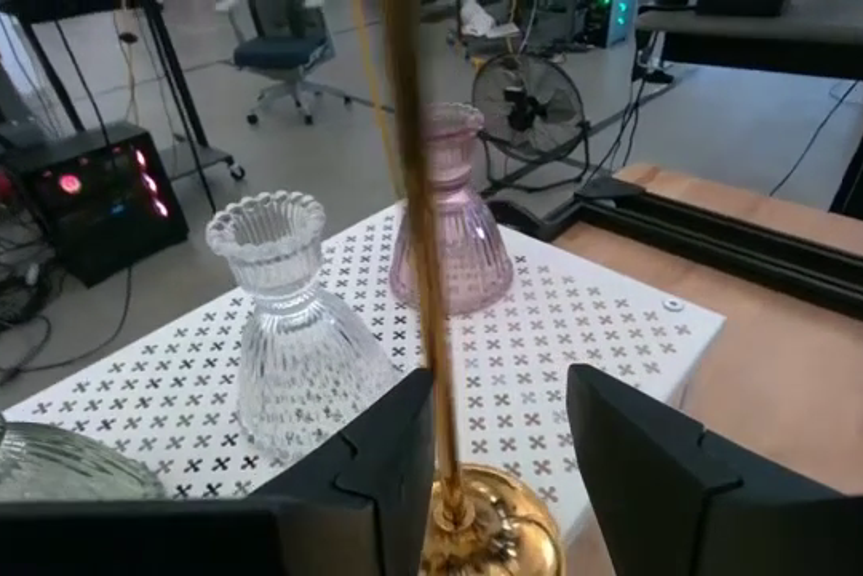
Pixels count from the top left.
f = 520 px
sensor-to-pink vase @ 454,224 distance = 0.256 m.
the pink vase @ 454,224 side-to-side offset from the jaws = Left by 0.008 m.
